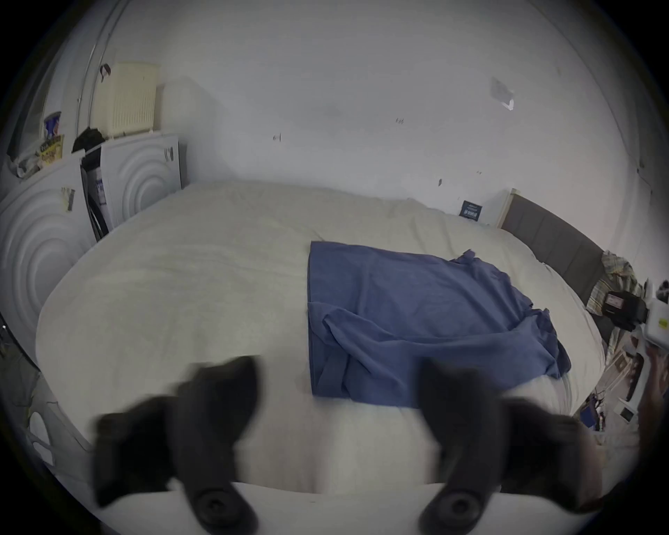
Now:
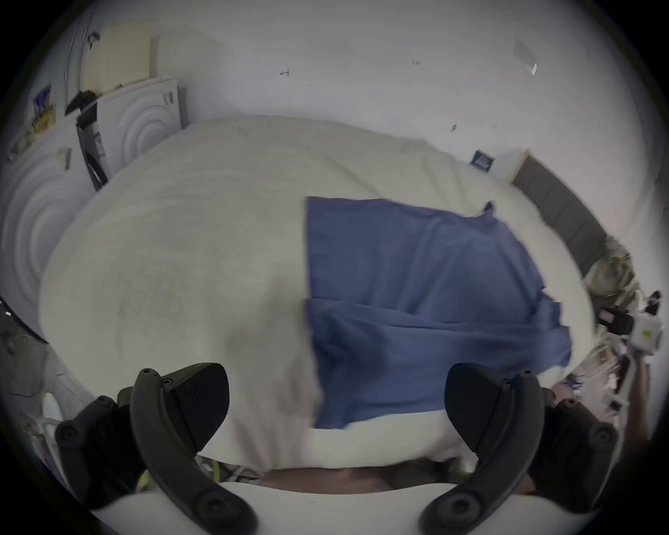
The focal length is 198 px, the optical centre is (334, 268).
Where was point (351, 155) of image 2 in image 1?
[338, 225]
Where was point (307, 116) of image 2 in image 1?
[299, 182]
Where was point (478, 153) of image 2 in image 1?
[465, 203]
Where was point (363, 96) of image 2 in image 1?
[352, 160]
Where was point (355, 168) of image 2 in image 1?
[341, 239]
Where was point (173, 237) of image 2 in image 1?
[160, 310]
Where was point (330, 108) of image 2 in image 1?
[320, 174]
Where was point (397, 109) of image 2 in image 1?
[384, 170]
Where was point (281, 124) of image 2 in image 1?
[273, 192]
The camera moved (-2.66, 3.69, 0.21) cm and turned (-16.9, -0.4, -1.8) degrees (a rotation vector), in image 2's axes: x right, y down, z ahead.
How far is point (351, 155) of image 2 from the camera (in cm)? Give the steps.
Match in image 1: (338, 225)
Lens distortion: too large to triangulate
Depth ~ 51.6 cm
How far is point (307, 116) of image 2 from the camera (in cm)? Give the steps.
Match in image 1: (299, 182)
Lens distortion: too large to triangulate
Depth ~ 85.9 cm
